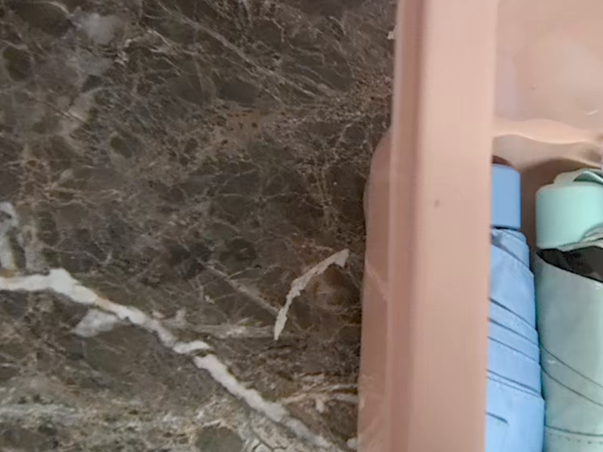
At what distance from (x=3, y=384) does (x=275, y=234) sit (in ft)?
0.32

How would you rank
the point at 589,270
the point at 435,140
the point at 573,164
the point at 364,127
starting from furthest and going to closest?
1. the point at 364,127
2. the point at 573,164
3. the point at 589,270
4. the point at 435,140

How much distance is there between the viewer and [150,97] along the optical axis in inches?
8.62

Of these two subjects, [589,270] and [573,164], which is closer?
[589,270]

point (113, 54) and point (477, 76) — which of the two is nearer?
point (477, 76)

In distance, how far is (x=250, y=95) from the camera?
0.22 m

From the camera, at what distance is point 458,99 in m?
0.08

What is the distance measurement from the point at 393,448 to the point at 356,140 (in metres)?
0.16

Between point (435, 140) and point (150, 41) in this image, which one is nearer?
point (435, 140)

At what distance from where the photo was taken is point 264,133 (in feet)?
0.73

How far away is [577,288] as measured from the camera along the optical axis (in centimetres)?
17.9

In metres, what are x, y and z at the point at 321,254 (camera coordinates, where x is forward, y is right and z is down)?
(0.220, 0.010, 0.011)

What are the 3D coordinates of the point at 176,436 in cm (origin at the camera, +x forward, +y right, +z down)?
(21.1, -4.2, 7.1)

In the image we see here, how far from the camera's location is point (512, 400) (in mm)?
174

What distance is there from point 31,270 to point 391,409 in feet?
0.55

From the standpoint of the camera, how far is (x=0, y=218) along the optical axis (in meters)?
0.21

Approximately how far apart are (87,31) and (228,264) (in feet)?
0.30

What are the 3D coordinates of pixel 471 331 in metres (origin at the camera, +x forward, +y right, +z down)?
(0.074, 0.025, 0.014)

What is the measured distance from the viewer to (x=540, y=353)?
0.604ft

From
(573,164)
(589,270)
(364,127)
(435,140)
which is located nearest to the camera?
(435,140)

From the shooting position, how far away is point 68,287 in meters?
0.21

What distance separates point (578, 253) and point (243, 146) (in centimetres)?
13.2
